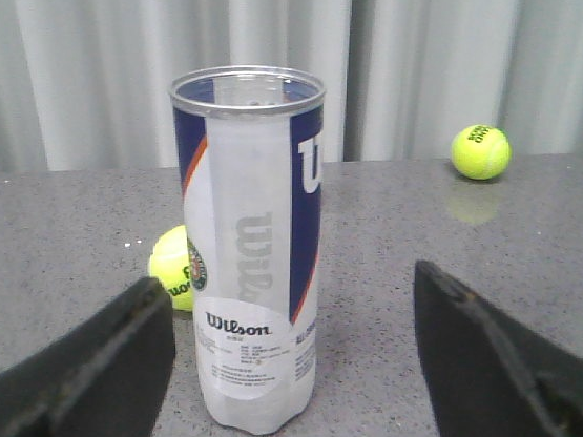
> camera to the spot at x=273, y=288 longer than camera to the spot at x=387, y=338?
No
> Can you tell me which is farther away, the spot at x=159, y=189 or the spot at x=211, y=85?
The spot at x=159, y=189
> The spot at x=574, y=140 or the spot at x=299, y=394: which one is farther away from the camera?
The spot at x=574, y=140
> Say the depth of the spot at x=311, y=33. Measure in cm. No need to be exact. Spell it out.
Sixty-two centimetres
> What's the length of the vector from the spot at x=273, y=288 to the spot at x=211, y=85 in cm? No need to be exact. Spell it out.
Eleven centimetres
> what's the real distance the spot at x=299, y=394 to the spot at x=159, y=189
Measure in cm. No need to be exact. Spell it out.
Thirty-six centimetres
